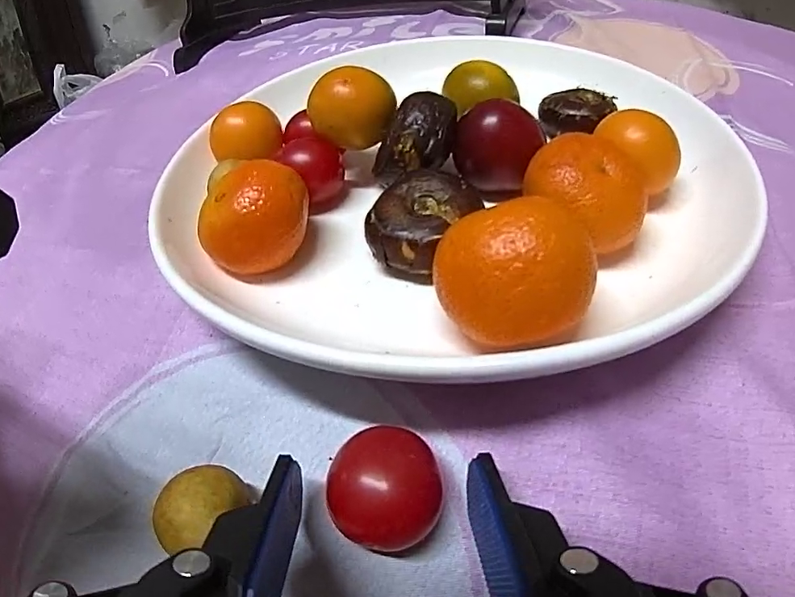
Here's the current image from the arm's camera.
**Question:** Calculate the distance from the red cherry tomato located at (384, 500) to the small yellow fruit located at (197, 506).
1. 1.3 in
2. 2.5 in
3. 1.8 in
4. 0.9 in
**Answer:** 3

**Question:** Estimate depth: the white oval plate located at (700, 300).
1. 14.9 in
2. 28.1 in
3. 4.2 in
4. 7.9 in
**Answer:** 3

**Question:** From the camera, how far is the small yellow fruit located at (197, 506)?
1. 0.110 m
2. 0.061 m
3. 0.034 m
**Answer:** 1

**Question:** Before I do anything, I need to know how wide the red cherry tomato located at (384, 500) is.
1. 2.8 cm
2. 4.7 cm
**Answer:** 1

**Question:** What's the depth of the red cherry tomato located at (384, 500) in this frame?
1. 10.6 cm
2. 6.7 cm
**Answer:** 1

